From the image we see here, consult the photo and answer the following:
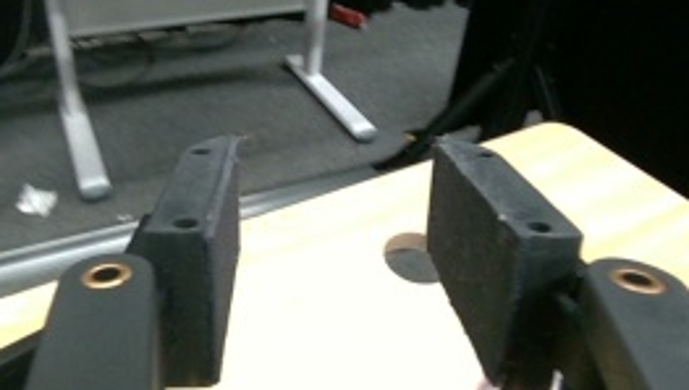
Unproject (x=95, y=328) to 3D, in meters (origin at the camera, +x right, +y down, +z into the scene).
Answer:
(-0.026, 0.014, 0.057)

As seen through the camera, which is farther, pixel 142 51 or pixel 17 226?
pixel 142 51

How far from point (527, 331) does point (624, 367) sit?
20 mm

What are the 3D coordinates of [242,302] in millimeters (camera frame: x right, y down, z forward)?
(-67, 69, 367)

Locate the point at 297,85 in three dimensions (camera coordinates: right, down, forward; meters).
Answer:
(-0.152, -0.350, 1.782)

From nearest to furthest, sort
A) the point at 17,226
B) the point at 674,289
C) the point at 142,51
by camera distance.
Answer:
the point at 674,289 → the point at 17,226 → the point at 142,51

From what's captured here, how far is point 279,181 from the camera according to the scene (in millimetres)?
1409

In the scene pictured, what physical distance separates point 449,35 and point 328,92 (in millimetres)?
761

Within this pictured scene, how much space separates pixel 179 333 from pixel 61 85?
1.52 meters

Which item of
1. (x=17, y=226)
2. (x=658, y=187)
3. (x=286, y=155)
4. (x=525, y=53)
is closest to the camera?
(x=658, y=187)

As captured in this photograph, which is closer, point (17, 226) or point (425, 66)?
point (17, 226)

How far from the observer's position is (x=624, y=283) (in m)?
0.07

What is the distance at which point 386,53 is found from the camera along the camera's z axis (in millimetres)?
2042

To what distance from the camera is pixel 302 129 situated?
1.60m

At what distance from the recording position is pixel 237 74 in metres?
1.80

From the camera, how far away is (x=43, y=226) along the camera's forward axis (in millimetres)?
1190

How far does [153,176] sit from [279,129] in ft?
1.27

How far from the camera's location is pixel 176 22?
1.51m

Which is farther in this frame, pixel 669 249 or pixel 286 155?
pixel 286 155

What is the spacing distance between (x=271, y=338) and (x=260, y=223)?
0.328 ft

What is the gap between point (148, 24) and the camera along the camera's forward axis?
147.6 centimetres

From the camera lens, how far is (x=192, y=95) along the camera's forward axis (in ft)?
5.47

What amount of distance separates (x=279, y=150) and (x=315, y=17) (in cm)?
44.1
